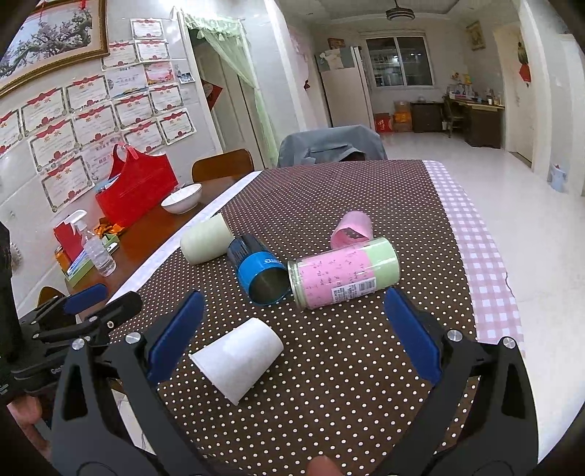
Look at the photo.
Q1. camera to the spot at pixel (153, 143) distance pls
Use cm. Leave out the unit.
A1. 109.5

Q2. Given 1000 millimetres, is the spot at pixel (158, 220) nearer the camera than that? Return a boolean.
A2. true

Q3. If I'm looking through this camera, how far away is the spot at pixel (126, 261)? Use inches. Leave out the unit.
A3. 20.9

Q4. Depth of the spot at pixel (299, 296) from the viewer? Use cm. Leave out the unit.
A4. 25.1

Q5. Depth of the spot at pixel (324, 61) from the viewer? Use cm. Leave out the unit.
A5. 295.0

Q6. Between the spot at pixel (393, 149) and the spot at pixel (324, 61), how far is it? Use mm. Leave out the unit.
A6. 1836

